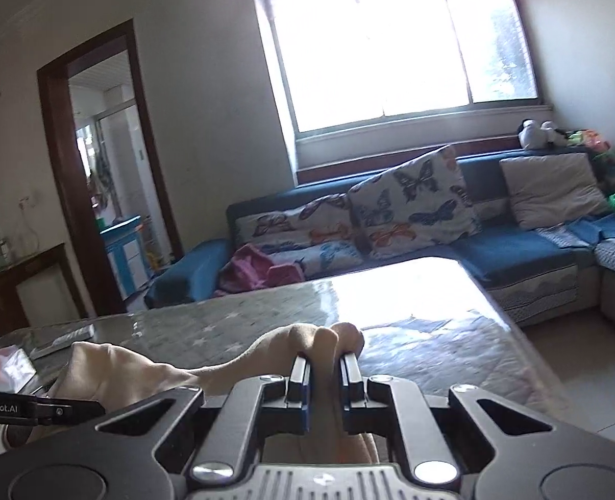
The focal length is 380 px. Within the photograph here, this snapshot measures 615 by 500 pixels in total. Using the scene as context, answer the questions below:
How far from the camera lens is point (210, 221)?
222.1 cm

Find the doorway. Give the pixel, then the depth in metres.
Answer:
[103,170], 3.711 metres

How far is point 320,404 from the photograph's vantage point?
0.12 meters

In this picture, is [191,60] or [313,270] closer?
[313,270]

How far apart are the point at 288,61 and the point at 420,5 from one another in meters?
1.13

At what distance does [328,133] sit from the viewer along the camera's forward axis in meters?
2.64

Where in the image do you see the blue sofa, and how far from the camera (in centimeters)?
(518, 248), 148.4 centimeters

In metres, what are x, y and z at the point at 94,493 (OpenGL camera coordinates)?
(-0.034, -0.037, -0.044)

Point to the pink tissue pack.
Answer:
(0, 367)

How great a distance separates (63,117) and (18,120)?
1.327ft

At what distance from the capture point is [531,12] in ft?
7.17

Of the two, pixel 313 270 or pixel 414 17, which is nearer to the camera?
pixel 313 270

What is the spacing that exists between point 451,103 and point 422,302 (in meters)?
2.60

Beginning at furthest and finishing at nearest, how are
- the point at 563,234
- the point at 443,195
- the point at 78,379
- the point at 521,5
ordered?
1. the point at 521,5
2. the point at 443,195
3. the point at 563,234
4. the point at 78,379

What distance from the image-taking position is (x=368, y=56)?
8.459 feet

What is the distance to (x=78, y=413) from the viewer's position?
18.3 cm

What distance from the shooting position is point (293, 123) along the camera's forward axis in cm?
276.1

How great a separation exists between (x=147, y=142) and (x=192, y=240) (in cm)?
67.6

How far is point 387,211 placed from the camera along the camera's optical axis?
1.89 m

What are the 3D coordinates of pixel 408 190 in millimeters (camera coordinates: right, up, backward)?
(509, 306, -1871)
